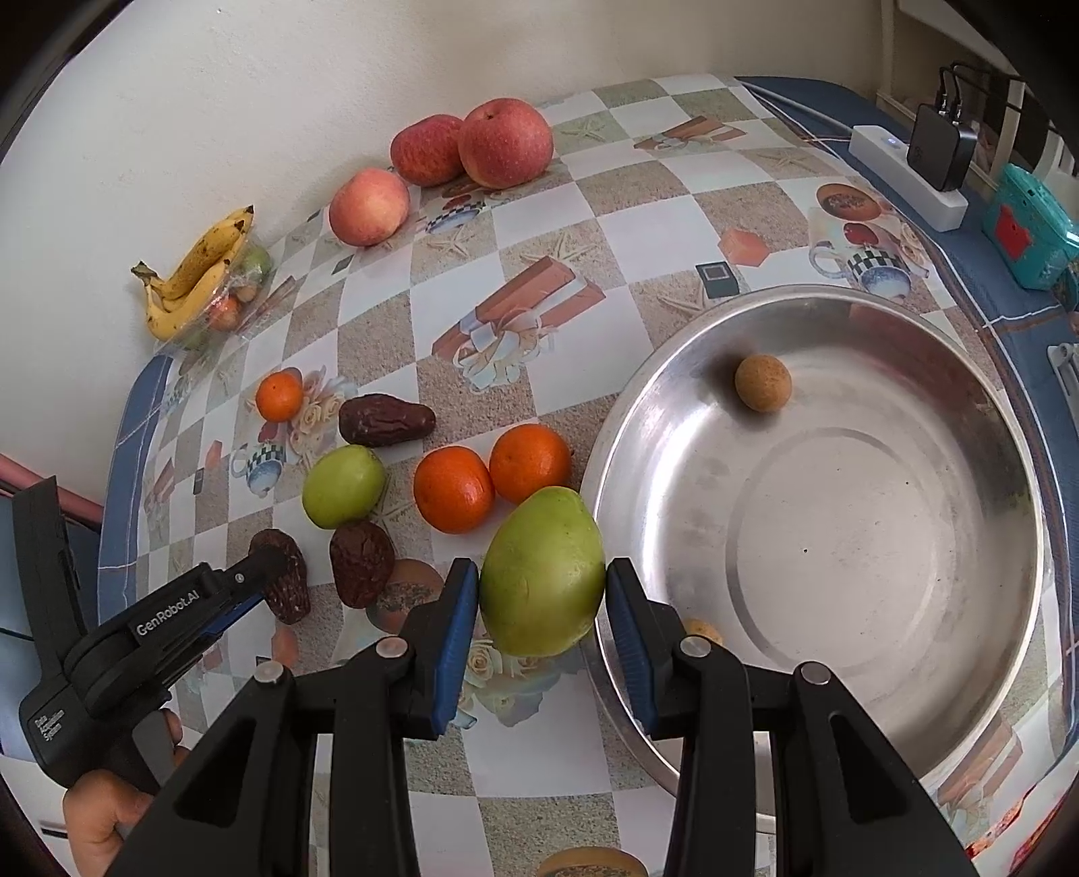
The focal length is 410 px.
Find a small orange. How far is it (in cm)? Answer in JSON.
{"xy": [530, 455], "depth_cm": 16.8}
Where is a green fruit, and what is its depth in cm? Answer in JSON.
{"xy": [541, 579], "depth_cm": 10.7}
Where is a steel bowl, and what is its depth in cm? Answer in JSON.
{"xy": [863, 528], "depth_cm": 14.2}
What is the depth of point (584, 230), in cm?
22.9
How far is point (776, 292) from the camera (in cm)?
15.4
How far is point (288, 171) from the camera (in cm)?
33.0
